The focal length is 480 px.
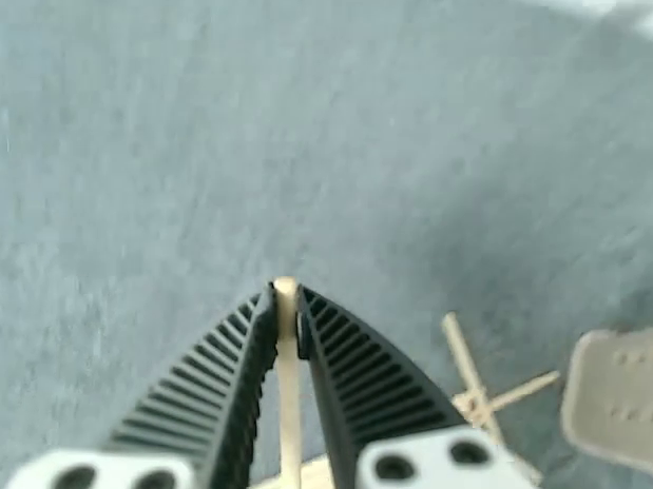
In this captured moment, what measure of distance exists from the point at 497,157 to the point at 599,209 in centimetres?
7.6

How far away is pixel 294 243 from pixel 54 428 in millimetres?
185

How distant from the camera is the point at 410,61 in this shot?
348 mm

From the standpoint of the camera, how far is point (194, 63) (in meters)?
0.35

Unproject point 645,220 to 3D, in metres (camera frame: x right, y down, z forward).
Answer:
(0.215, -0.016, 0.322)

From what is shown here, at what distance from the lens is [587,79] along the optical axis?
346mm

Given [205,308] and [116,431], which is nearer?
[116,431]

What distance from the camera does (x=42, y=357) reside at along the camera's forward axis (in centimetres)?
30.1

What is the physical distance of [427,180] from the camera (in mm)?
328

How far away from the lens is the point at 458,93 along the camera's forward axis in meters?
0.34

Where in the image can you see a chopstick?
(289, 406)

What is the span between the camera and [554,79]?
1.134 ft

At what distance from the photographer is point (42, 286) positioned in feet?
1.02

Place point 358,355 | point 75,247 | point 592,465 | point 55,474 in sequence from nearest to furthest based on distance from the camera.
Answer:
point 55,474
point 358,355
point 592,465
point 75,247

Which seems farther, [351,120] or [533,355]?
[351,120]

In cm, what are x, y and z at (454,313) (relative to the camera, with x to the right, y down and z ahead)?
(8.2, 4.5, 30.7)

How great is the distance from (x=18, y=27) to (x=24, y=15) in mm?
12

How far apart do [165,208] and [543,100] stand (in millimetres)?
277
